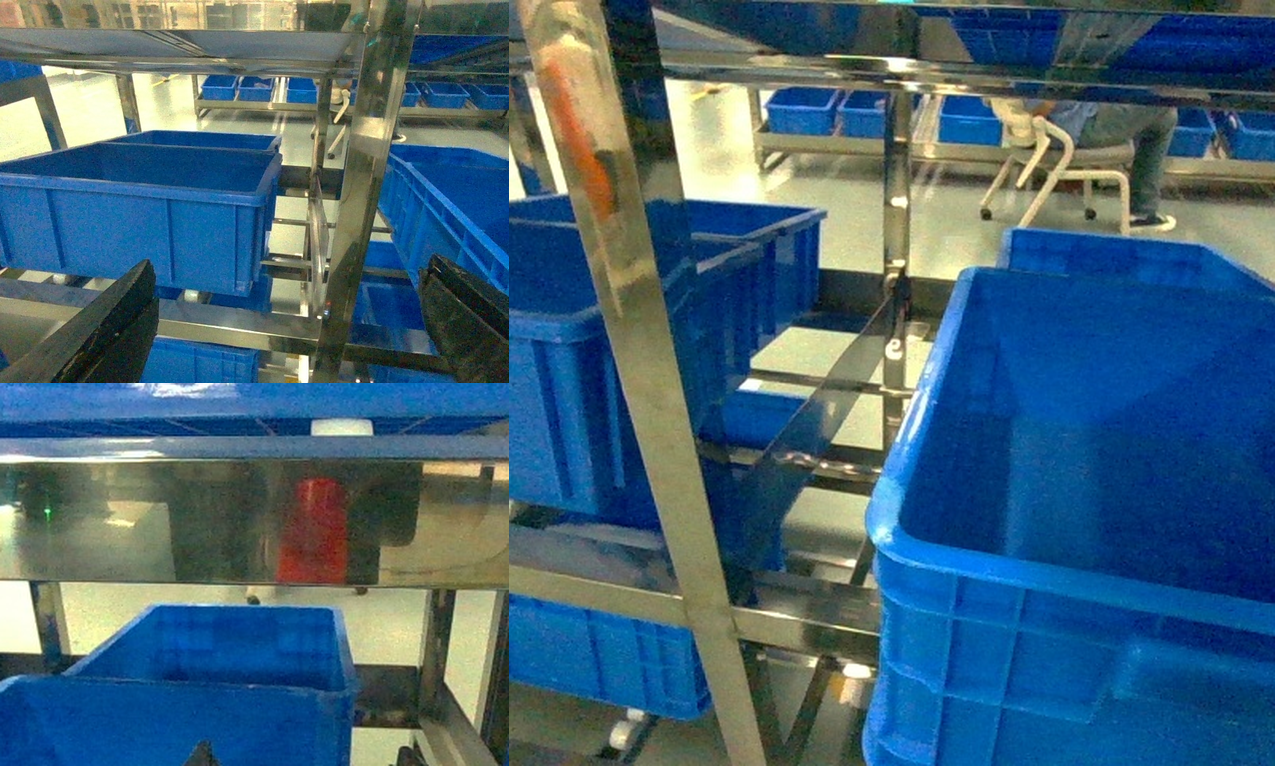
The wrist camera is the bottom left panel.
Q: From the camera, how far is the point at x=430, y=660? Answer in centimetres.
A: about 98.2 cm
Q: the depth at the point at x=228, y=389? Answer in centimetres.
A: about 22.2 cm
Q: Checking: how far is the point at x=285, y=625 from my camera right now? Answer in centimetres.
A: about 103.5 cm
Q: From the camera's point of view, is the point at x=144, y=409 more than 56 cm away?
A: no
